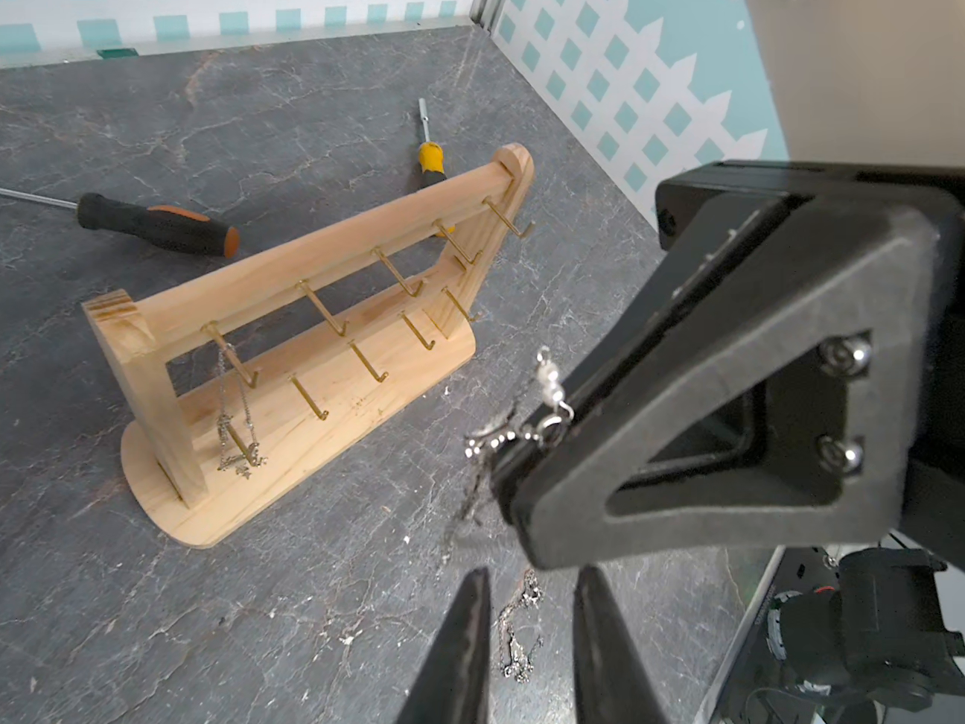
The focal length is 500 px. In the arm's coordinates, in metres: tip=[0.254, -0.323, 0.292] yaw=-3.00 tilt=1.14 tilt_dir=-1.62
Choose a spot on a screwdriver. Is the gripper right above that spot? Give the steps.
Screwdriver: at (173, 229)
Where the gripper would land: (352, 680)
Error right in the image ≈ -0.181 m
Error up in the image ≈ 0.248 m
Image right, in the arm's axes = (cos(yaw), sin(yaw)) = (cos(-3.00), sin(-3.00)) = (-0.990, -0.141)
Image up, in the arm's axes = (-sin(yaw), cos(yaw)) = (0.141, -0.990)
Move = error right × image right + error up × image up = -0.181 × (-0.990, -0.141) + 0.248 × (0.141, -0.990) = (0.214, -0.220) m
New position = tip + move = (0.254, -0.323) + (0.214, -0.220) = (0.468, -0.543) m
Length of the move = √(0.214² + (-0.220)²) = 0.307 m
Lined up (within 0.02 m)? 0.307 ≥ 0.02, so no
